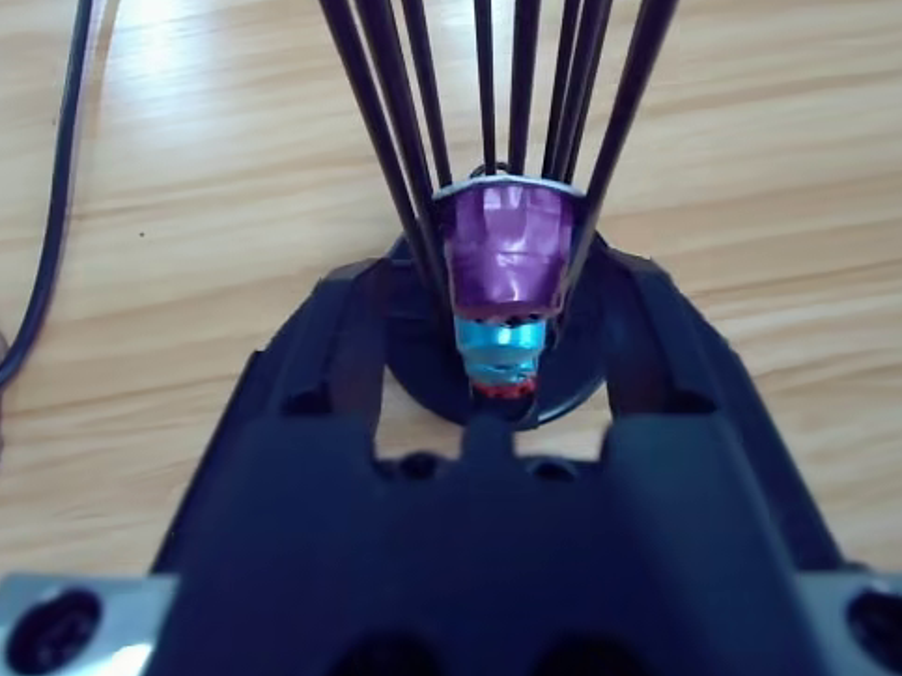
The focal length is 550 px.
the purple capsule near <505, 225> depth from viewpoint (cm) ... 10.7
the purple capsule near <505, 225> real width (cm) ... 2.5
